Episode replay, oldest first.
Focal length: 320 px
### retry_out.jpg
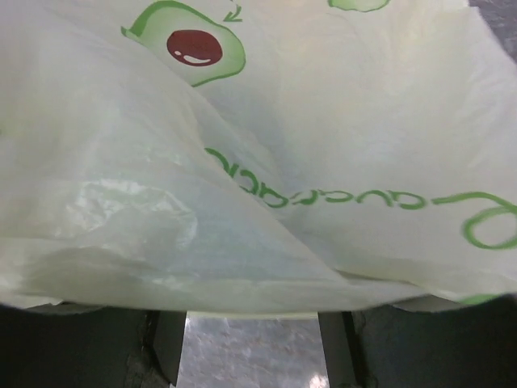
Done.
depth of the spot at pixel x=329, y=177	23.1 cm
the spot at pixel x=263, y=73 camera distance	24.5 cm
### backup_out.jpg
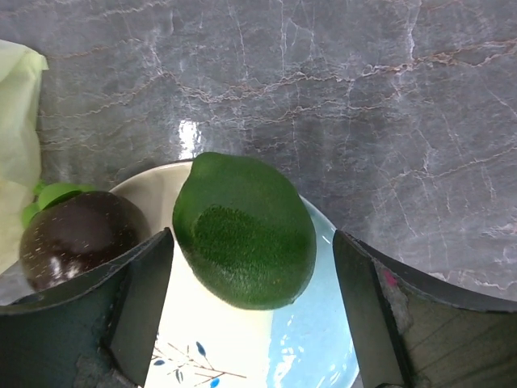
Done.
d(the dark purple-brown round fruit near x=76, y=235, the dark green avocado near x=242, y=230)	8.5 cm
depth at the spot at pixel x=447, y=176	18.3 cm
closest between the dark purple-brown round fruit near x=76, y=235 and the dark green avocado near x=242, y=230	The dark green avocado
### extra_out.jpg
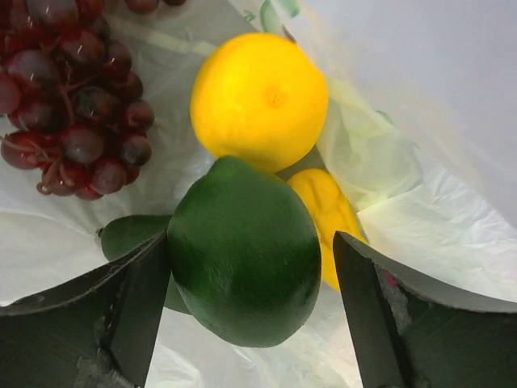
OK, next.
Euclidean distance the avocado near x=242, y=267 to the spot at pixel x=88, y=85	13.2 cm
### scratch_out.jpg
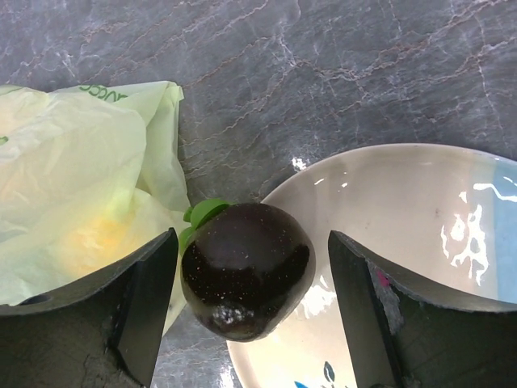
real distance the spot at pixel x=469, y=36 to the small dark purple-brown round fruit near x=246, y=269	13.9 cm
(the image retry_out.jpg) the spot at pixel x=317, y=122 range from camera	23.4 cm
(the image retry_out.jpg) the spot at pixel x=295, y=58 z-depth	23.7 cm
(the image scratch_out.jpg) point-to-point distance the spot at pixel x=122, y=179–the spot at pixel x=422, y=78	15.8 cm
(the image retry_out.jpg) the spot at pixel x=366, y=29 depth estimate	22.5 cm
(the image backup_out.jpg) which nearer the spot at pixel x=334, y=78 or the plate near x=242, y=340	The spot at pixel x=334, y=78
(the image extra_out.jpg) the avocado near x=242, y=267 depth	11.2 cm
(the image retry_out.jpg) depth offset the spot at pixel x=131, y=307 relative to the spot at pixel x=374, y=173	-15.0 cm
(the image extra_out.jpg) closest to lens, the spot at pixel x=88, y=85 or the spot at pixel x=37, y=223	The spot at pixel x=88, y=85
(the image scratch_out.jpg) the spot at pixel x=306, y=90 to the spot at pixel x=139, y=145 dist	9.7 cm
